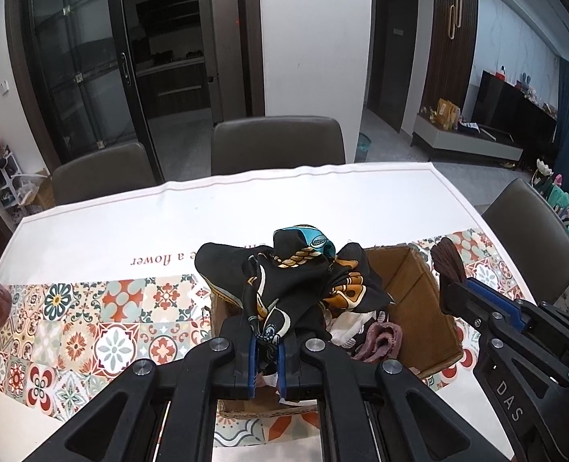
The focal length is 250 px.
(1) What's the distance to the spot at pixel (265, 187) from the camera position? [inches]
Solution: around 23.7 in
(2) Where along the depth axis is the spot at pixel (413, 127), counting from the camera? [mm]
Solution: around 2342 mm
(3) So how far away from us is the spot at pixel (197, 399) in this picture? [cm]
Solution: around 5.0 cm
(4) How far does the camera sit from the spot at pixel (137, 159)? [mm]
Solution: around 584 mm
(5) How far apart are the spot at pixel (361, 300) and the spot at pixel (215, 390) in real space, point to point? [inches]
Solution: around 4.1 in
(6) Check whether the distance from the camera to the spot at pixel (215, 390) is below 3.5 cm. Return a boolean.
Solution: false
